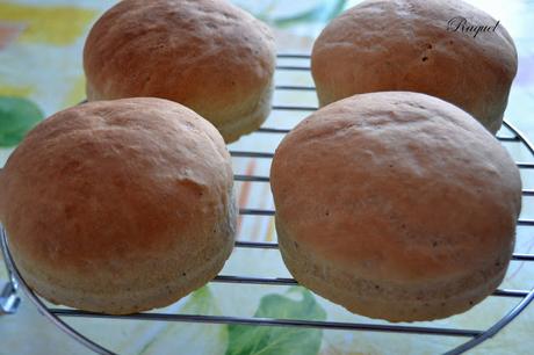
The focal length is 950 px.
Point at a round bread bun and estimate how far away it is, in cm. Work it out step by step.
Location: (396, 205)
Endpoints: (273, 166), (512, 243)
Size in the image = √((512 − 273)² + (243 − 166)²) = 251 px
Physical size ≈ 9.8 cm
Distance from the camera = focal length × physical size ÷ size in the image = 950 × 9.8 ÷ 251 = 37.1 cm
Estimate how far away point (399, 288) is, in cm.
36.3
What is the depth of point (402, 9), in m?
0.463
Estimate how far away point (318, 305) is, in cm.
45.8
